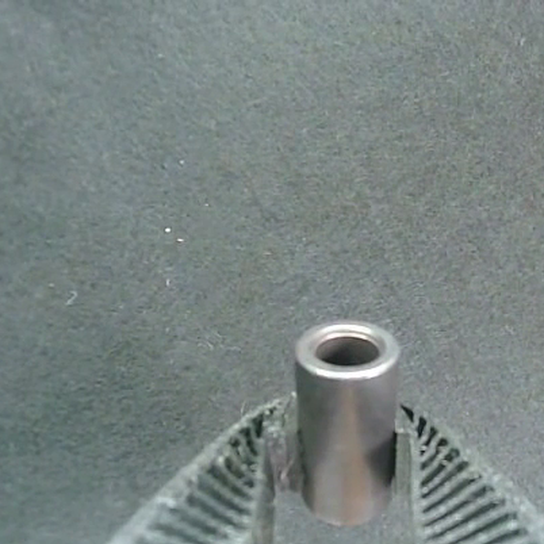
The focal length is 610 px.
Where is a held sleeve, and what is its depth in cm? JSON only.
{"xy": [345, 386], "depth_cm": 10.9}
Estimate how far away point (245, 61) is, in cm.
17.8
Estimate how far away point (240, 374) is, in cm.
16.4
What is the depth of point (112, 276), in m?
0.157
